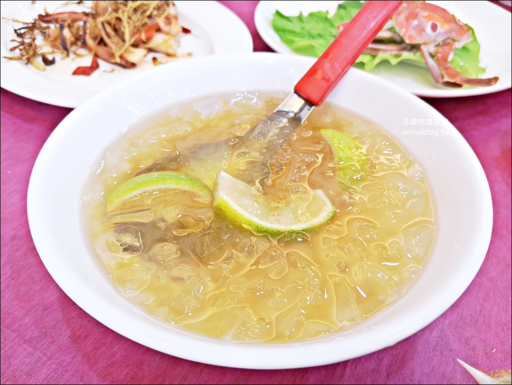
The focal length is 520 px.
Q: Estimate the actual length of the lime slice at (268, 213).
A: 5.5 centimetres.
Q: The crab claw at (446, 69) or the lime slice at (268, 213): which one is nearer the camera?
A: The lime slice.
